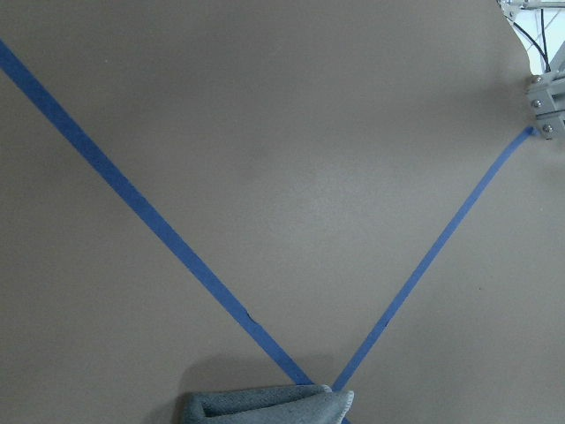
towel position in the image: column 269, row 407
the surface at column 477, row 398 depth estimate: 0.400 m
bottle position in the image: not in this picture
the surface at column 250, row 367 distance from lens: 0.286 m
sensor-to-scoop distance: not in the image
